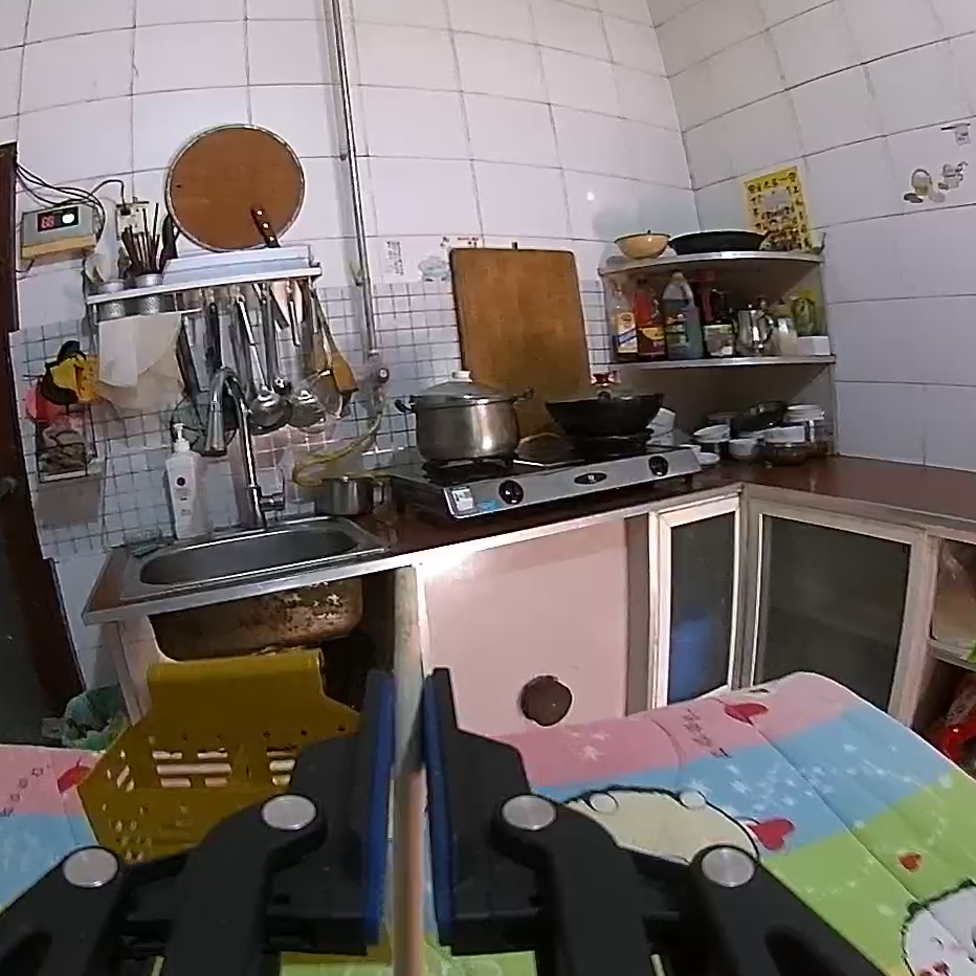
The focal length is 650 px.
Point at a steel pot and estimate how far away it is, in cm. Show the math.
Pixel: (462, 419)
Endpoints: (416, 419), (515, 413)
Size in pixels = √((515 − 416)² + (419 − 413)²) = 99 px
Actual size ≈ 22.6 cm
Depth = focal length × actual size / size in pixels = 650 × 22.6 / 99 = 148.4 cm
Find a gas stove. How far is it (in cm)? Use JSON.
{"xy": [444, 490], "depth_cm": 131.8}
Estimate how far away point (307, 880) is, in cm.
6.5
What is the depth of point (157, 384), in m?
1.430
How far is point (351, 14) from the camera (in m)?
1.527
